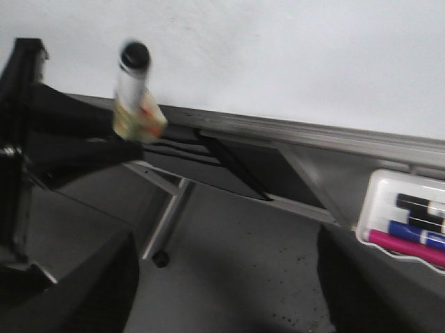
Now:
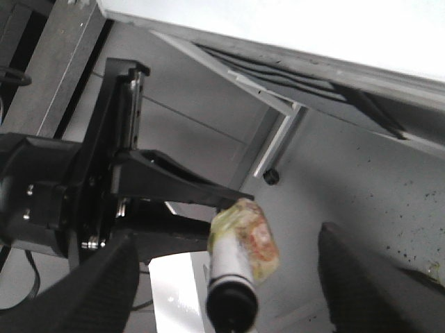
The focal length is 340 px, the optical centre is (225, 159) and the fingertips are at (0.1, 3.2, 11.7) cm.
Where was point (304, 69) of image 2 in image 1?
[180, 121]
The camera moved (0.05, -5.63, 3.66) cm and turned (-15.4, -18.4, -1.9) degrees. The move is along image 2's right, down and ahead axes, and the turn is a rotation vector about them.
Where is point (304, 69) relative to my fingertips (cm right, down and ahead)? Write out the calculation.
Same point in image 1: (180, 121)
Lens distortion: small
Without the rotation = (180, 121) rotated by (15.4, 18.4, 1.9) degrees = (295, 22)
Disparity in y = 22 − 69 = -47 px
Pixels from centre = 22 − 159 = -137 px
Depth = (focal length × move down − pixels from centre × move ahead) ÷ disparity = (340 × (-5.63) − (-137) × 3.66) ÷ (-47) = (-1914.2 − (-501.42)) ÷ (-47) = -1412.78 ÷ (-47) = 30.1 cm
Right of the camera = (x − centre x) × depth ÷ focal length = (304 − 225) × 30.1 ÷ 340 = 7.0 cm
Down from the camera = (y − centre y) × depth ÷ focal length = (69 − 159) × 30.1 ÷ 340 = -8.0 cm
From the fingertips = (right, down, depth) − fingertips = (7.0, -8.0, 30.1) − (0.1, 3.2, 11.7) = (6.9, -11.2, 18.4) cm
Between the fingers? no
